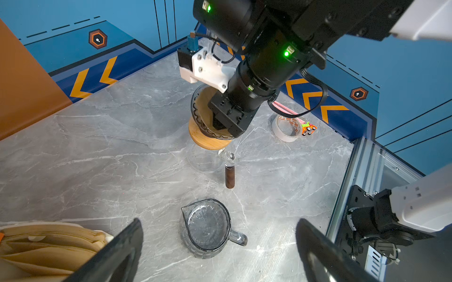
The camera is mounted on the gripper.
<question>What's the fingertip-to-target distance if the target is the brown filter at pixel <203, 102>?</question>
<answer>214 millimetres.</answer>
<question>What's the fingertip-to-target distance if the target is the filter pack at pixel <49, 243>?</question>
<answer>306 millimetres.</answer>
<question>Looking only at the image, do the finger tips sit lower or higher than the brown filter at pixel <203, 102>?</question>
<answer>Lower.</answer>
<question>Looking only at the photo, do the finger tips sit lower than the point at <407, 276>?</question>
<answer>No.</answer>
